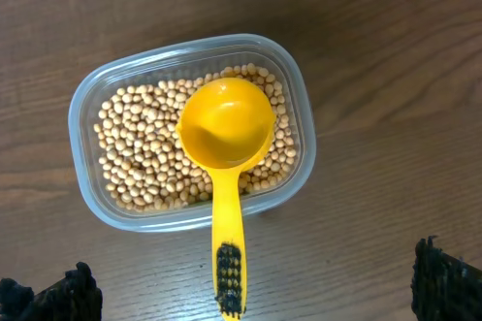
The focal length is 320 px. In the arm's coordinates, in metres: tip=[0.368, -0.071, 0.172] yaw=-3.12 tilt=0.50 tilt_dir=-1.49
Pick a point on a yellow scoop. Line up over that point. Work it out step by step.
Yellow scoop: at (224, 127)
Going straight down, the gripper lands at: (252, 226)
Offset right in the image ≈ -0.018 m
Offset up in the image ≈ 0.076 m
Image right, in the arm's axes = (cos(yaw), sin(yaw)) = (cos(-3.12), sin(-3.12)) = (-1.000, -0.022)
Image up, in the arm's axes = (-sin(yaw), cos(yaw)) = (0.022, -1.000)
Move = offset right × image right + offset up × image up = -0.018 × (-1.000, -0.022) + 0.076 × (0.022, -1.000) = (0.020, -0.076) m
Target = tip + move = (0.368, -0.071) + (0.020, -0.076) = (0.388, -0.147) m
Length of the move = √(0.020² + (-0.076)²) = 0.079 m
Lined up already (within 0.02 m)? 0.079 ≥ 0.02, so no
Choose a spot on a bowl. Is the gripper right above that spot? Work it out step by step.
Bowl: at (181, 61)
Going straight down, the gripper lands at: (252, 226)
Offset right in the image ≈ -0.047 m
Offset up in the image ≈ 0.120 m
Image right, in the arm's axes = (cos(yaw), sin(yaw)) = (cos(-3.12), sin(-3.12)) = (-1.000, -0.022)
Image up, in the arm's axes = (-sin(yaw), cos(yaw)) = (0.022, -1.000)
Move = offset right × image right + offset up × image up = -0.047 × (-1.000, -0.022) + 0.120 × (0.022, -1.000) = (0.050, -0.119) m
Target = tip + move = (0.368, -0.071) + (0.050, -0.119) = (0.418, -0.190) m
Length of the move = √(0.050² + (-0.119)²) = 0.129 m
Lined up (within 0.02 m)? 0.129 ≥ 0.02, so no
